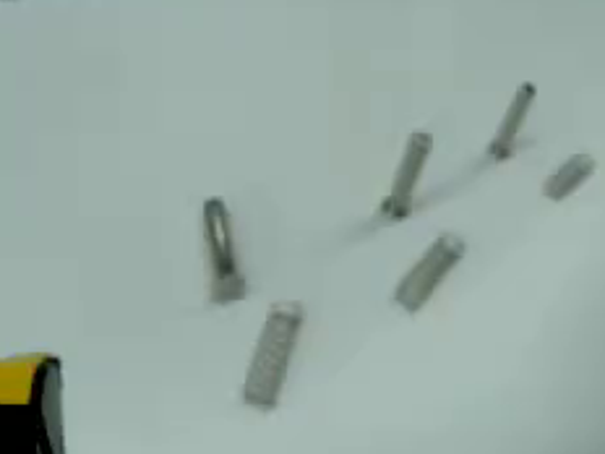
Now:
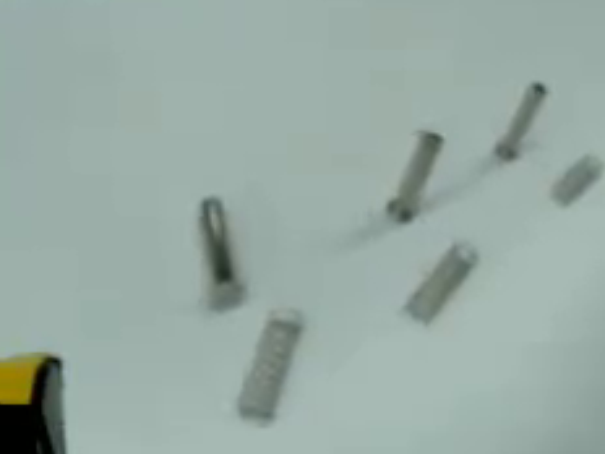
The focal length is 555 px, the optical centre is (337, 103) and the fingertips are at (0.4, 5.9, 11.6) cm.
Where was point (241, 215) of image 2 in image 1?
[242, 215]
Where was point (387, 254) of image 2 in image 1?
[383, 249]
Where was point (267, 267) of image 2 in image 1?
[268, 263]
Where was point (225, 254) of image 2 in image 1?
[227, 251]
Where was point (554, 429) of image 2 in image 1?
[555, 428]
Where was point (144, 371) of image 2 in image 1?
[151, 363]
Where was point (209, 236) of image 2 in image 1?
[212, 235]
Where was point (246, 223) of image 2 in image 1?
[247, 222]
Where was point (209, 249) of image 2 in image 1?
[212, 247]
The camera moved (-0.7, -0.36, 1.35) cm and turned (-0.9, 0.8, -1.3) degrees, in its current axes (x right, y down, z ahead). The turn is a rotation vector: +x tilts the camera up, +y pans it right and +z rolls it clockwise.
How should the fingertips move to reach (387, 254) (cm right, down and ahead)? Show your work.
Match in image 1: (383, 249)
Lens distortion: small
Corrected for the turn = (383, 249) rotated by (0.9, -0.8, 1.3) degrees = (372, 240)
Parallax in x = 372 - 387 = -15 px
Pixels from centre = 372 - 337 = 35 px
Depth = (focal length × move right - pixels from centre × move ahead) / parallax = (555 × (-0.7) - 35 × 1.35) / (-15) = (-388.5 - 47.25) / (-15) = -435.75 / (-15) = 29.1 cm
Right of the camera ≈ 2.7 cm
Down from the camera ≈ 8.1 cm
From the fingertips = (right, down, depth) - fingertips = (2.7, 8.1, 29.1) - (0.4, 5.9, 11.6) = (2.3, 2.2, 17.5) cm
Would the fingertips close on that exact spot? no
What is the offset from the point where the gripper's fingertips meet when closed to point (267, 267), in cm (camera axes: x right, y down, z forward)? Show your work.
Match in image 1: (268, 263)
Lens distortion: small
Corrected for the turn = (268, 263) rotated by (0.9, -0.8, 1.3) degrees = (257, 252)
Parallax in y = 252 - 267 = -15 px
Pixels from centre = 252 - 103 = 149 px
Depth = (focal length × move down - pixels from centre × move ahead) / parallax = (555 × (-0.36) - 149 × 1.35) / (-15) = (-199.8 - 201.15) / (-15) = -400.95 / (-15) = 26.7 cm
Right of the camera ≈ -3.5 cm
Down from the camera ≈ 8.2 cm
From the fingertips = (right, down, depth) - fingertips = (-3.5, 8.2, 26.7) - (0.4, 5.9, 11.6) = (-3.9, 2.3, 15.1) cm
Would the fingertips close on that exact spot? no
